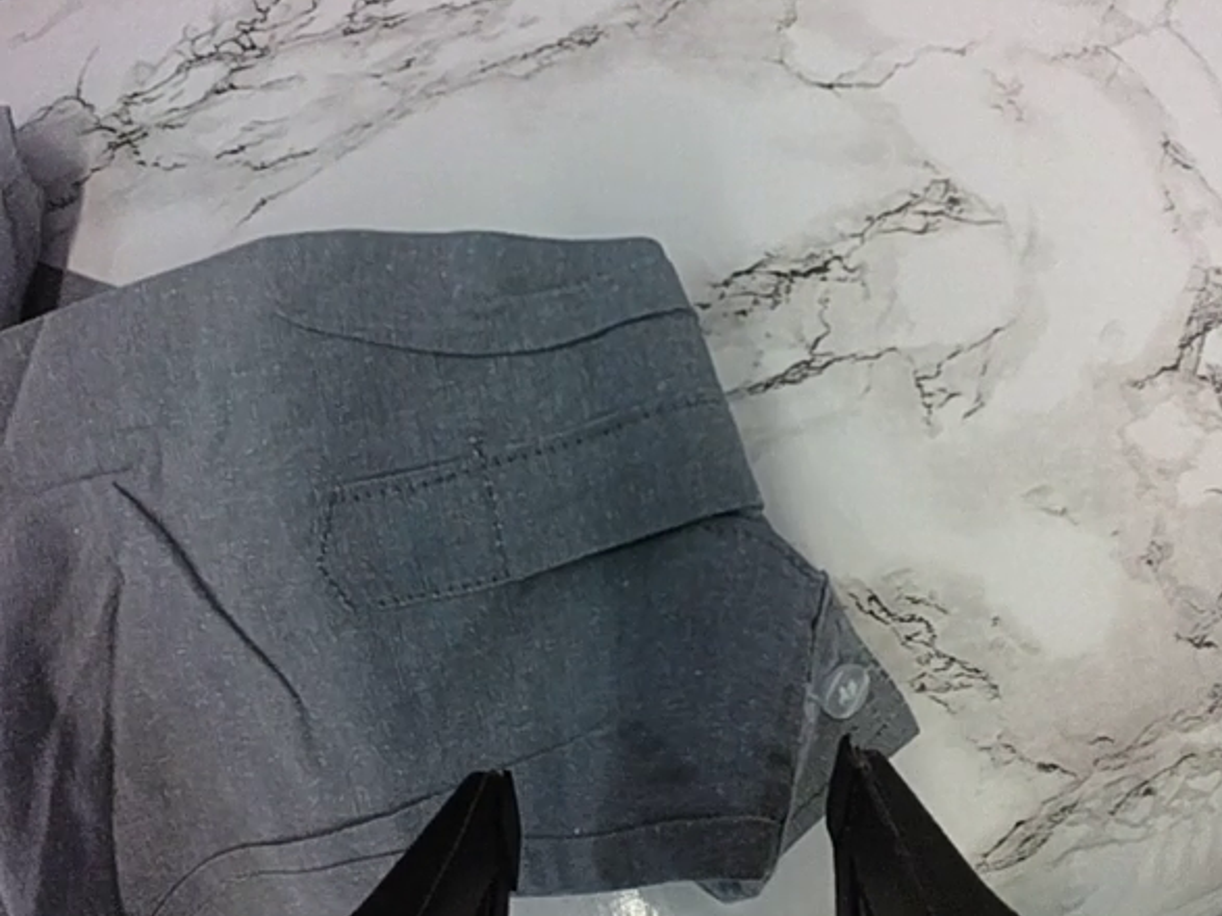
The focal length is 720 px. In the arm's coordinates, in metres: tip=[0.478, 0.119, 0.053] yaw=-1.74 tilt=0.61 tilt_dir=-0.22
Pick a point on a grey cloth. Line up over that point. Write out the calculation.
Grey cloth: at (377, 515)
Where the gripper would land: (649, 743)
Offset right in the picture ≈ -0.051 m
Offset up in the picture ≈ 0.044 m
Picture right, in the arm's axes = (cos(yaw), sin(yaw)) = (cos(-1.74), sin(-1.74)) = (-0.168, -0.986)
Picture up, in the arm's axes = (-sin(yaw), cos(yaw)) = (0.986, -0.168)
Move = offset right × picture right + offset up × picture up = -0.051 × (-0.168, -0.986) + 0.044 × (0.986, -0.168) = (0.052, 0.043) m
New position = tip + move = (0.478, 0.119) + (0.052, 0.043) = (0.530, 0.162) m
Length of the move = √(0.052² + 0.043²) = 0.067 m
Already lined up (within 0.02 m)? 0.067 ≥ 0.02, so no
